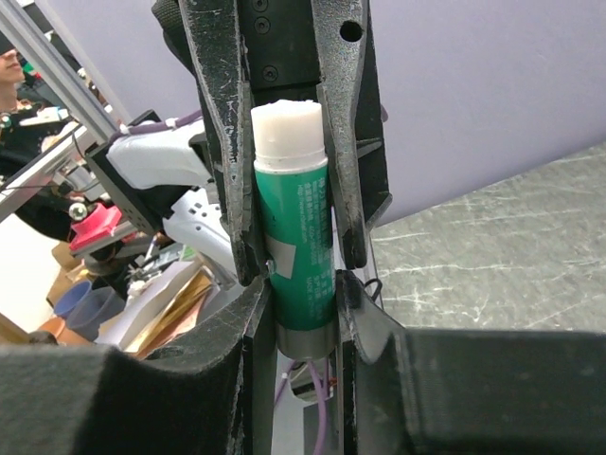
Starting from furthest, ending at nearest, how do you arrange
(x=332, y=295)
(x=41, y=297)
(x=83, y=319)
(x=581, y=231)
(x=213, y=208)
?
(x=41, y=297)
(x=83, y=319)
(x=581, y=231)
(x=213, y=208)
(x=332, y=295)

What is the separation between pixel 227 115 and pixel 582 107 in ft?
2.369

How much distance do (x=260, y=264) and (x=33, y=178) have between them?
782mm

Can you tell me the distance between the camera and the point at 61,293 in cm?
273.7

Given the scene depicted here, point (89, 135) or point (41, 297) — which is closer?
point (89, 135)

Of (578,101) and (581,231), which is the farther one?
(578,101)

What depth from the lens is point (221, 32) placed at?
0.140m

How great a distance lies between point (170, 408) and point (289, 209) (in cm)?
6.0

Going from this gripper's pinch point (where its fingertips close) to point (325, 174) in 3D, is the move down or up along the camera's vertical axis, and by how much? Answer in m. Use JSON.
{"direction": "up", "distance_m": 0.031}

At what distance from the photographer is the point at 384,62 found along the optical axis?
23.84 inches

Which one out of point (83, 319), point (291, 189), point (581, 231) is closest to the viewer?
point (291, 189)

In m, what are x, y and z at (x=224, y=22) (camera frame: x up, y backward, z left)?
(0.070, -0.141, 0.027)

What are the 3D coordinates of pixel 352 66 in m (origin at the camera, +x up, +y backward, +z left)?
(0.050, -0.128, -0.016)

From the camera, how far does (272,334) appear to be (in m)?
0.130

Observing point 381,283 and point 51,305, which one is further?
point 51,305

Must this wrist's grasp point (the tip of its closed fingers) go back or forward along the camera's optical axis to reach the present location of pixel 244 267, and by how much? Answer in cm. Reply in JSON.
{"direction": "back", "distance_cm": 4.2}

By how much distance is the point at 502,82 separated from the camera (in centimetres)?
61.9

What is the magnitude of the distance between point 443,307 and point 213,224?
0.328m

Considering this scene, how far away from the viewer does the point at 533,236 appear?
0.574 m

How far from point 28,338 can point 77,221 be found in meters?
0.402

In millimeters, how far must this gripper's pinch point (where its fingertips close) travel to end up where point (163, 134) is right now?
303

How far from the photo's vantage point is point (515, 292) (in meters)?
0.522

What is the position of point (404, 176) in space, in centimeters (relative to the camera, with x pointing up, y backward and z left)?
(9.0, -71.7, -18.0)

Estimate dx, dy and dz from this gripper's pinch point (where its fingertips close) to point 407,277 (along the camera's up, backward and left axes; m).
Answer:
(-0.059, -0.484, -0.160)

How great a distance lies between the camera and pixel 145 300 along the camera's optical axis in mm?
743

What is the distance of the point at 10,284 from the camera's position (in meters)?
2.591

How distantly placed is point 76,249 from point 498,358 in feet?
4.928
